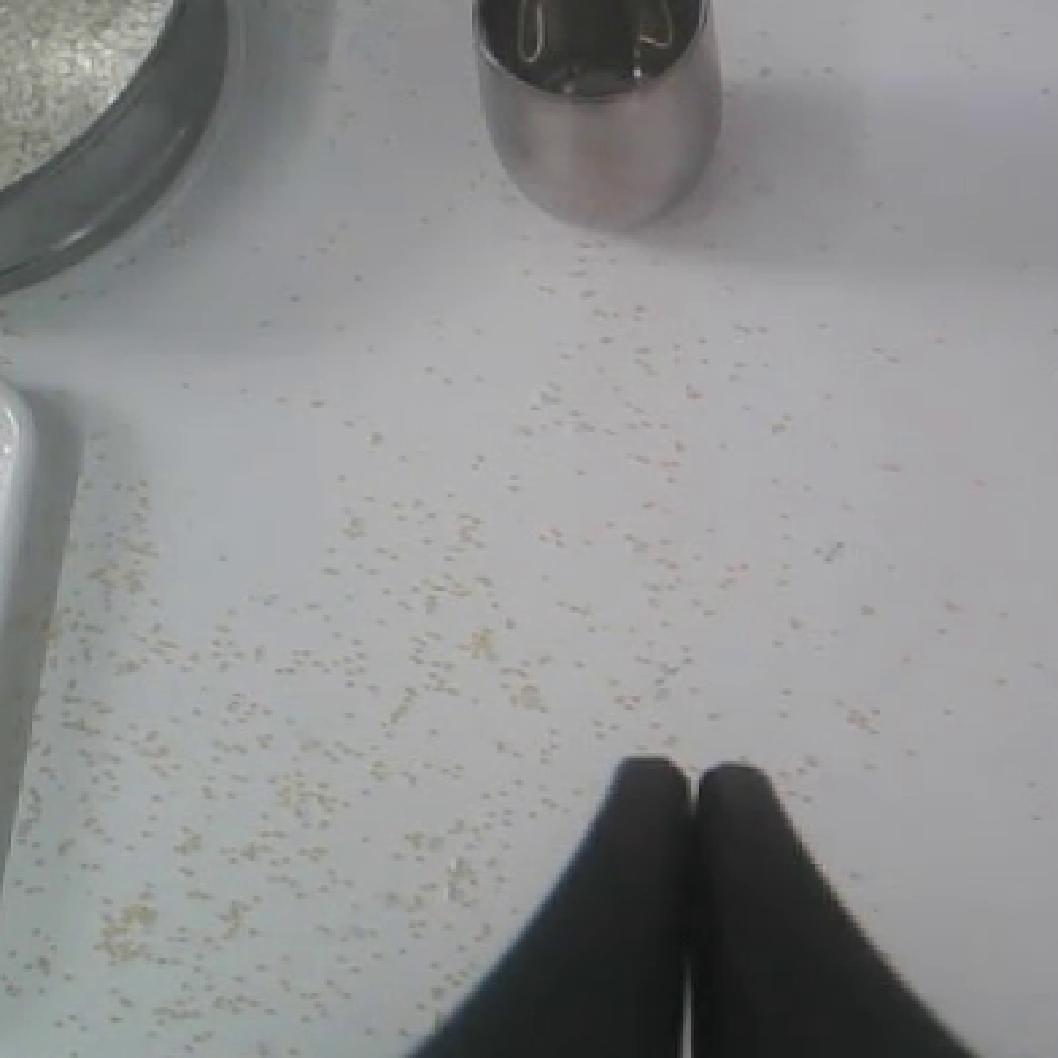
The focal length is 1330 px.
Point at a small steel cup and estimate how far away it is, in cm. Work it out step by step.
Position in the image: (603, 98)
Opposite edges: (481, 93), (721, 93)
Apparent size = 721 - 481 = 240 px
Real size ≈ 7.5 cm
Depth = focal length · real size / apparent size = 1330 · 7.5 / 240 = 41.6 cm
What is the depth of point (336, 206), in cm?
46.7
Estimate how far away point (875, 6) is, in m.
0.492
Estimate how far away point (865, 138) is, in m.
0.472
